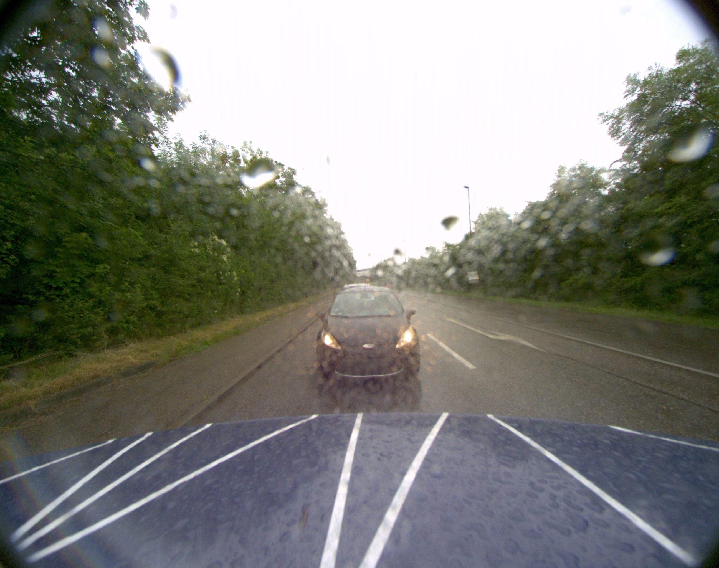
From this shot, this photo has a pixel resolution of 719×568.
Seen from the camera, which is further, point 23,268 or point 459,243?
point 459,243

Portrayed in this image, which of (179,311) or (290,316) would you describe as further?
(290,316)

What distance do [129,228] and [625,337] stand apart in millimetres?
14311

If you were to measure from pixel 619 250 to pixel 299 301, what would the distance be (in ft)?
62.5

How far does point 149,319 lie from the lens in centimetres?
633

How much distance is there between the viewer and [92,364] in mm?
4920

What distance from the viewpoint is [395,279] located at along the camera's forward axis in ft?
217

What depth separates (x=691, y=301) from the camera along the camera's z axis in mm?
8414

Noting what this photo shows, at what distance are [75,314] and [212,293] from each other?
432 centimetres

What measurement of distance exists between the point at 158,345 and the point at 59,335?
212 cm

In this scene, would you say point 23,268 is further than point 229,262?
No

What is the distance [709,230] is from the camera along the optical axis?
26.0 feet

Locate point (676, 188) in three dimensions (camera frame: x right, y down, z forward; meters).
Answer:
(12.54, -3.91, 10.03)

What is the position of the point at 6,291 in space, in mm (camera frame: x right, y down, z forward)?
(-6060, 79, 4322)

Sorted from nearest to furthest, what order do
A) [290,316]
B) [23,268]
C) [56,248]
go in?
[23,268], [56,248], [290,316]

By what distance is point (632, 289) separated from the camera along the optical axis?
35.3ft

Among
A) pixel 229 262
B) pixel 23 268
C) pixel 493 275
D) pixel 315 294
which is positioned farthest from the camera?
pixel 315 294

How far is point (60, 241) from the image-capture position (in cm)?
456

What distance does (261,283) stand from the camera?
42.6ft

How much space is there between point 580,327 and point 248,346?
401 inches

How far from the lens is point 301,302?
20321mm

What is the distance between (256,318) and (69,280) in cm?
703

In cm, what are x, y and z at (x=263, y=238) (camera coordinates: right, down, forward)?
(-661, -328, 1706)
